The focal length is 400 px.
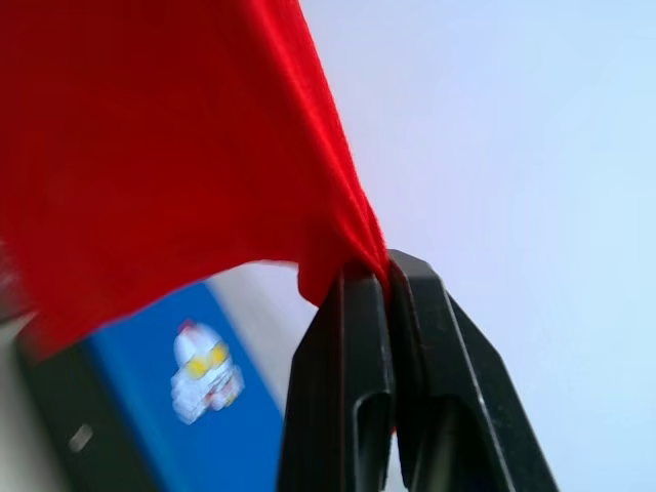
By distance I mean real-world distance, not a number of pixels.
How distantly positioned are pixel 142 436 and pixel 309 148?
0.29 meters

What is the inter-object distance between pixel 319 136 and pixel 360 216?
16 mm

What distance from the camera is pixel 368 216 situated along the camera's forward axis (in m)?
0.08

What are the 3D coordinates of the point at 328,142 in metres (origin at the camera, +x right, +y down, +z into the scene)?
(0.000, -0.018, 0.074)

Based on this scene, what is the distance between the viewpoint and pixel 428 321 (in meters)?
0.07

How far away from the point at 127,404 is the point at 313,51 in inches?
11.66

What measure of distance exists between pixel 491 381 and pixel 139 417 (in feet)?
0.97

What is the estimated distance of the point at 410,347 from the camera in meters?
0.06

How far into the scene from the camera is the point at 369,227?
0.08m

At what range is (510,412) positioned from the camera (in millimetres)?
59

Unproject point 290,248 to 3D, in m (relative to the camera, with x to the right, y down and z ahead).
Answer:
(-0.010, 0.001, 0.103)

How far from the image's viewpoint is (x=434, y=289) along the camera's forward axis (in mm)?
70

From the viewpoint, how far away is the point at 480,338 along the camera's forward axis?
0.216 ft

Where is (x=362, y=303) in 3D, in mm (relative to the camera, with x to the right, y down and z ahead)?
(6, 10, 68)

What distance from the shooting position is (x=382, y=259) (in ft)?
0.25

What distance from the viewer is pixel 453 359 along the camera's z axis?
0.06 m
